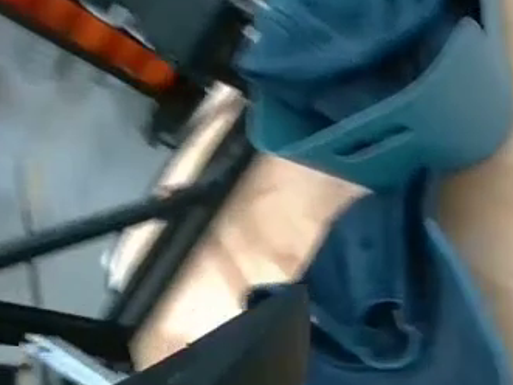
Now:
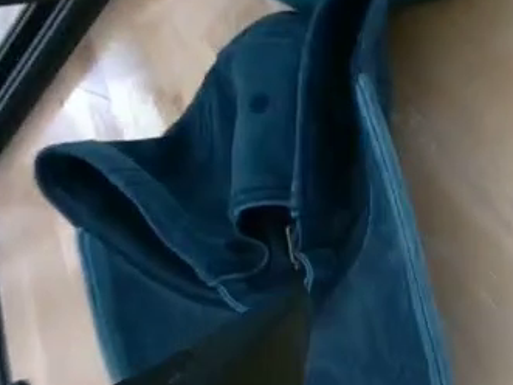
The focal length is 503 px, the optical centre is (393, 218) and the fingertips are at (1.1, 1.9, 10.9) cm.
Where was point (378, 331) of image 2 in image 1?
[466, 360]
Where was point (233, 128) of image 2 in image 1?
[347, 263]
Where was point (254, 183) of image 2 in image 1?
[372, 290]
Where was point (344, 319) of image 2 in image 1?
[440, 363]
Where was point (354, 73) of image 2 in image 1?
[423, 218]
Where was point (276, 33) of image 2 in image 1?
[370, 205]
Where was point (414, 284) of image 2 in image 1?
[485, 330]
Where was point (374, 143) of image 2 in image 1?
[442, 250]
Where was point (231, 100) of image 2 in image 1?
[343, 248]
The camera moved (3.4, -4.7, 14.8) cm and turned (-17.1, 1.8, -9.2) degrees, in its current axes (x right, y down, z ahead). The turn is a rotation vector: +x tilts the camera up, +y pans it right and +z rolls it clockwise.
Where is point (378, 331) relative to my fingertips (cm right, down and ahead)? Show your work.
In image 1: (466, 360)
Lens distortion: small
With the camera's turn undone = (466, 360) rotated by (17.1, -1.8, 9.2) degrees = (436, 215)
Disparity in y = 215 - 331 = -116 px
Pixels from centre = 215 - 218 = -3 px
Depth = (focal length * move down - pixels from centre * move ahead) / disparity = (503 * (-4.7) - (-3) * 14.8) / (-116) = (-2364.1 - (-44.4)) / (-116) = -2319.7 / (-116) = 20.0 cm
Right of the camera = (x - centre x) * depth / focal length = (378 - 393) * 20.0 / 503 = -0.6 cm
Down from the camera = (y - centre y) * depth / focal length = (331 - 218) * 20.0 / 503 = 4.5 cm
Offset = (right, down, depth) - fingertips = (-0.6, 4.5, 20.0) - (1.1, 1.9, 10.9) = (-1.7, 2.6, 9.1) cm
If I closed now, would that point be between the fingertips? no
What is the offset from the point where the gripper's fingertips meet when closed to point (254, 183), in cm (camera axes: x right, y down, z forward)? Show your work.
In image 1: (372, 290)
Lens distortion: small
With the camera's turn undone = (372, 290) rotated by (17.1, -1.8, 9.2) degrees = (357, 134)
Disparity in x = 357 - 254 = 103 px
Pixels from centre = 357 - 393 = -36 px
Depth = (focal length * move right - pixels from centre * move ahead) / disparity = (503 * 3.4 - (-36) * 14.8) / 103 = (1710.2 - (-532.8)) / 103 = 2243 / 103 = 21.8 cm
Right of the camera = (x - centre x) * depth / focal length = (254 - 393) * 21.8 / 503 = -6.0 cm
Down from the camera = (y - centre y) * depth / focal length = (183 - 218) * 21.8 / 503 = -1.5 cm
Offset = (right, down, depth) - fingertips = (-6.0, -1.5, 21.8) - (1.1, 1.9, 10.9) = (-7.1, -3.4, 10.9) cm
If I closed now, would that point be between the fingertips? no
